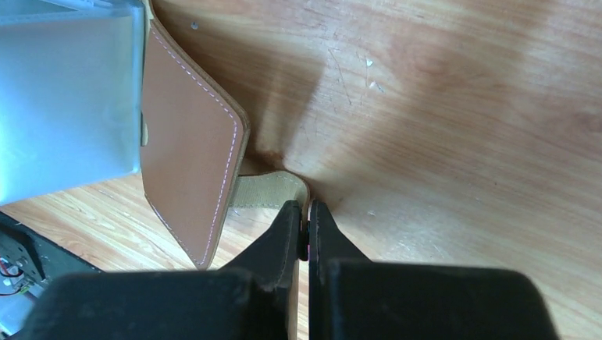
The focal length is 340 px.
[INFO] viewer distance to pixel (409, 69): 10.3 centimetres.
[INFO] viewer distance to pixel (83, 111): 13.6 centimetres.
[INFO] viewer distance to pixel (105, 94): 13.7 centimetres.
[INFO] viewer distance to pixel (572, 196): 10.2 centimetres.
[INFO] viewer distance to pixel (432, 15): 9.3 centimetres.
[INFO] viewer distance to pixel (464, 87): 9.9 centimetres.
